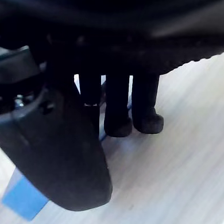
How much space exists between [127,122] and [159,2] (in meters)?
0.087

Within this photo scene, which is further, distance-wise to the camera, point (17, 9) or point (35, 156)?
point (35, 156)

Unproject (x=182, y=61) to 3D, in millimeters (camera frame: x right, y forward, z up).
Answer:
(27, 69, 20)

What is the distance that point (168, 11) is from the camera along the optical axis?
0.148 ft

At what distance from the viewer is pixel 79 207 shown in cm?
7.3

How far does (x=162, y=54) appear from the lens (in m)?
0.063

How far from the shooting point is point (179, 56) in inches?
2.55

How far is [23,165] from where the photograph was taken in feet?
0.197

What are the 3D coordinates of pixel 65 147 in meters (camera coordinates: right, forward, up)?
(-0.016, 0.059, -0.012)

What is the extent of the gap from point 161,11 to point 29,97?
4.3 centimetres

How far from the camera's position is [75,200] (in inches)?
2.81

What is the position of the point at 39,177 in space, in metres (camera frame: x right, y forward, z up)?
(-0.028, 0.066, -0.026)

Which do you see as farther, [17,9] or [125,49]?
[125,49]

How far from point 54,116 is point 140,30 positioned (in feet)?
0.120

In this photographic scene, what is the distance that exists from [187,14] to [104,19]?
0.070 ft

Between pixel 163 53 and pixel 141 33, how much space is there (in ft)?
0.045

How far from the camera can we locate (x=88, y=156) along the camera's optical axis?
6.9cm

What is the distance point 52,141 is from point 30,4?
0.127 ft

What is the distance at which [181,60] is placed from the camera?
0.068 meters

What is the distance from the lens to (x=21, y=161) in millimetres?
58
